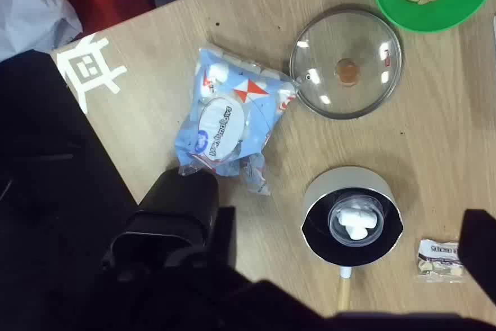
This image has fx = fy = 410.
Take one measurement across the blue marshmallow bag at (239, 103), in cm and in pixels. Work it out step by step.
True span: about 19.7 cm
Opposite edges: (220, 174), (251, 61)
Span in the image = sqrt((251 - 220)^2 + (174 - 61)^2) = 117 px
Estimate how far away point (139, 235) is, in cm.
53.9
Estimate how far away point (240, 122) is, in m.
0.638
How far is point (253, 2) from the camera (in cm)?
61.3
